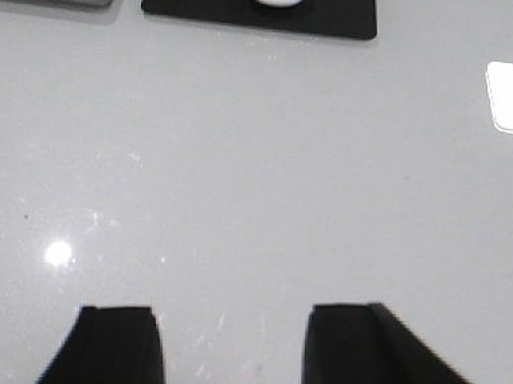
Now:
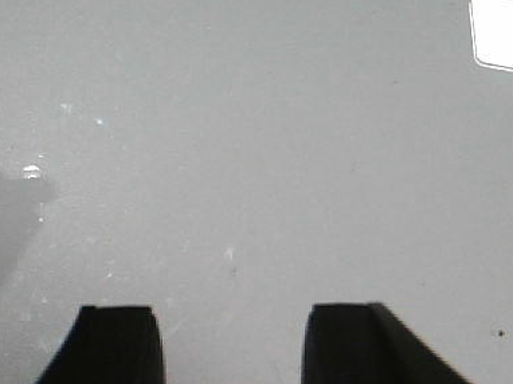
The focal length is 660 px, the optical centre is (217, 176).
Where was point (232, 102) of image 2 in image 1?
[252, 203]
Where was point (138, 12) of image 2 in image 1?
[163, 121]
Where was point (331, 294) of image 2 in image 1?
out of view
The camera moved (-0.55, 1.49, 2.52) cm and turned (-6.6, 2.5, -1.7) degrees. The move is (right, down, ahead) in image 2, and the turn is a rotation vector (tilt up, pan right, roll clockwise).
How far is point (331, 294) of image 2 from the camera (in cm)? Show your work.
Match in image 1: out of view, so can't triangulate
Depth by eye: about 36.7 cm
